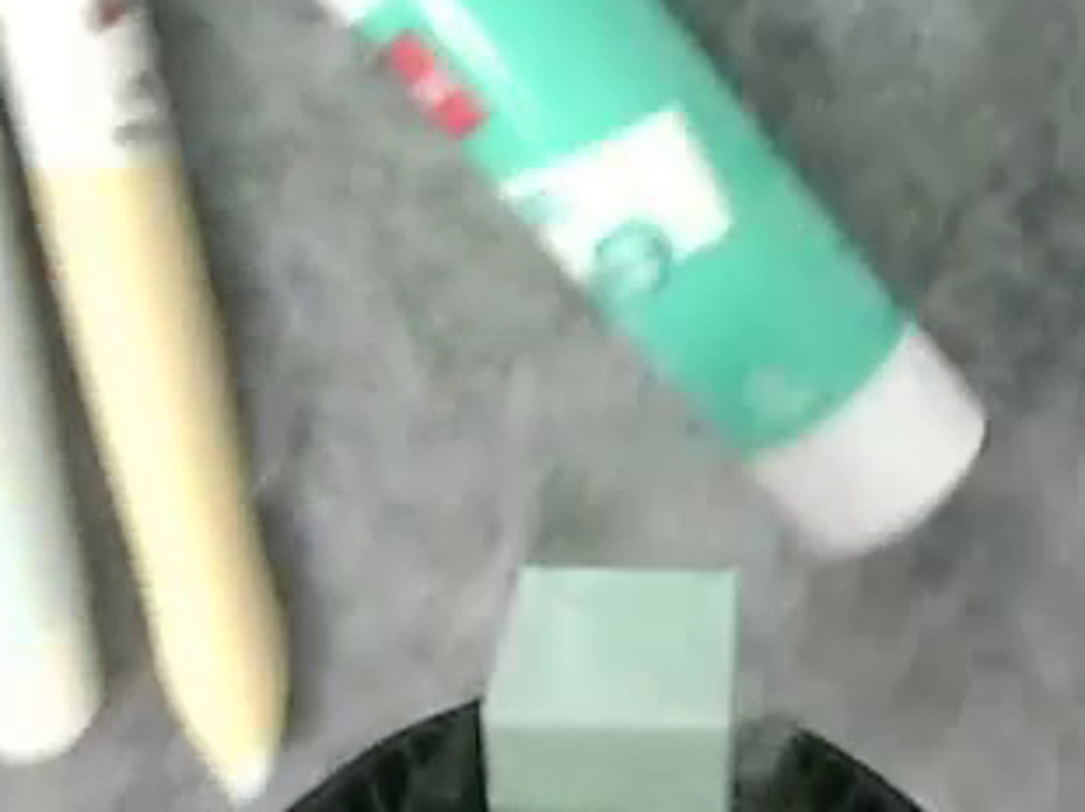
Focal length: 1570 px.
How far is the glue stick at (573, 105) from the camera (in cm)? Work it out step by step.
Actual size ≈ 2.0 cm
Edge pixels: (492, 178), (675, 15)
Apparent size = sqrt((675 - 492)^2 + (178 - 15)^2) = 245 px
Distance = focal length * actual size / apparent size = 1570 * 2.0 / 245 = 12.8 cm
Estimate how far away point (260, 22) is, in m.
0.14
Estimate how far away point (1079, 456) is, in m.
0.15
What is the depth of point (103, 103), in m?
0.14
